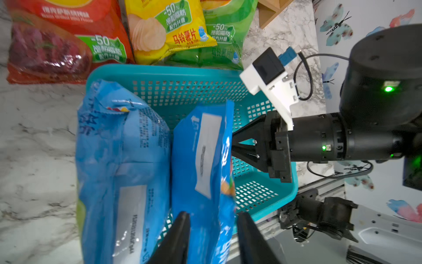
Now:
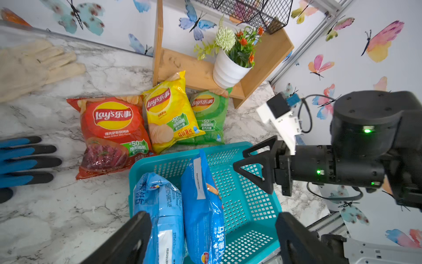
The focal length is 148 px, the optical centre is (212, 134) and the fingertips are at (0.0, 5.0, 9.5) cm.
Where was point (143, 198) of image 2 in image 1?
[94, 125]
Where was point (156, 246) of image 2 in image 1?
[112, 209]
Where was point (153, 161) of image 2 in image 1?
[128, 73]
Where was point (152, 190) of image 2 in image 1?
[113, 114]
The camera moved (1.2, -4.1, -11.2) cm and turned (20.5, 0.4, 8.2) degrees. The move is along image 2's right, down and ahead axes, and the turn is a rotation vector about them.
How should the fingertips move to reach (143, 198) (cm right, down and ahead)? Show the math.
Same point in image 1: (94, 125)
Lens distortion: small
Without the rotation = (94, 125) rotated by (-20.5, -0.4, -8.2) degrees = (88, 198)
Parallax in x = 88 - 143 = -55 px
Pixels from centre = 88 - 212 = -124 px
Depth = (focal length * move right - pixels from centre * move ahead) / parallax = (148 * 1.2 - (-124) * (-11.2)) / (-55) = (177.6 - 1388.8) / (-55) = -1211.2 / (-55) = 22.0 cm
Right of the camera ≈ -10.4 cm
Down from the camera ≈ 8.9 cm
Offset = (right, down, depth) - fingertips = (-10.4, 8.9, 22.0) - (0.0, 5.0, 9.5) = (-10.4, 3.9, 12.5) cm
Would the fingertips close on that exact spot? no
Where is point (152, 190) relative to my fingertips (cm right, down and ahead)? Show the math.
Same point in image 1: (113, 114)
Lens distortion: small
Without the rotation = (113, 114) rotated by (-20.5, -0.4, -8.2) degrees = (110, 183)
Parallax in x = 110 - 152 = -42 px
Pixels from centre = 110 - 212 = -102 px
Depth = (focal length * move right - pixels from centre * move ahead) / parallax = (148 * 1.2 - (-102) * (-11.2)) / (-42) = (177.6 - 1142.4) / (-42) = -964.8 / (-42) = 23.0 cm
Right of the camera ≈ -9.4 cm
Down from the camera ≈ 8.1 cm
Offset = (right, down, depth) - fingertips = (-9.4, 8.1, 23.0) - (0.0, 5.0, 9.5) = (-9.4, 3.1, 13.5) cm
Would the fingertips close on that exact spot? no
